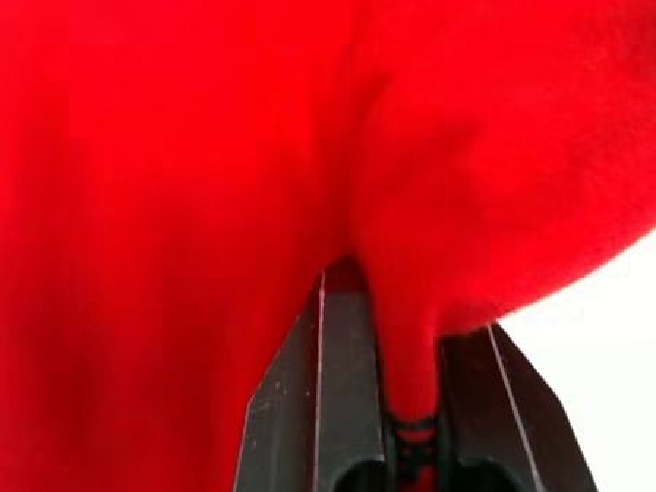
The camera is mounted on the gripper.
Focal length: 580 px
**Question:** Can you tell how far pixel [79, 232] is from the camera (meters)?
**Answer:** About 0.108 meters from the camera.

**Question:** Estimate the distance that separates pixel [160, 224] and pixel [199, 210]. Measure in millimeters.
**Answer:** They're about 8 millimeters apart.

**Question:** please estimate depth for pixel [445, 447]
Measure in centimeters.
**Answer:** 6.2 centimeters, roughly.

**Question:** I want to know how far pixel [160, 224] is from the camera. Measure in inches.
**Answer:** Around 4.2 inches.

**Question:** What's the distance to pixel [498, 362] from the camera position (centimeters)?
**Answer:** It's 6.6 centimeters away.

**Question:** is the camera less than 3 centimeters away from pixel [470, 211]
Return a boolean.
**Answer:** false

